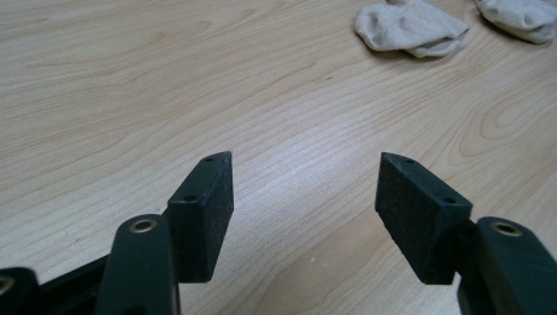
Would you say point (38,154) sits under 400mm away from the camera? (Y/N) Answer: Y
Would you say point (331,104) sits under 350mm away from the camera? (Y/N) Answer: Y
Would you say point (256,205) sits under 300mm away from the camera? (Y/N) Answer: Y
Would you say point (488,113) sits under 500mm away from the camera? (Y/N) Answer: Y
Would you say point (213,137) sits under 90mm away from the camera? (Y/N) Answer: N
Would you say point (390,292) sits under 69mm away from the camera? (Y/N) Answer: N
